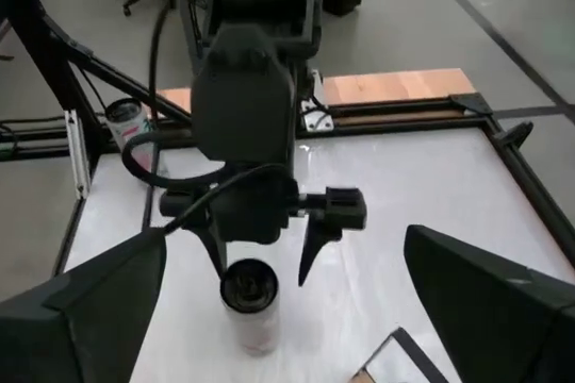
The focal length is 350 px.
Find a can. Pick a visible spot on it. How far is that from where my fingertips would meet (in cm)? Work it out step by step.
Where the fingertips would meet: pixel (284, 251), depth: about 10.9 cm
Can: pixel (249, 285), depth: about 32.6 cm
Forward = object depth - fingertip depth = 32.6 - 10.9 = 21.7 cm
Right of the fingertips: about -1.1 cm
Down from the fingertips: about 6.9 cm
Distance = sqrt(forward^2 + right^2 + down^2) = sqrt(21.7^2 + (-1.1)^2 + 6.9^2) = 22.8 cm
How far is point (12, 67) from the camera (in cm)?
255.5
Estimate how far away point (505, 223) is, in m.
0.517
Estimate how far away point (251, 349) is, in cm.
41.7
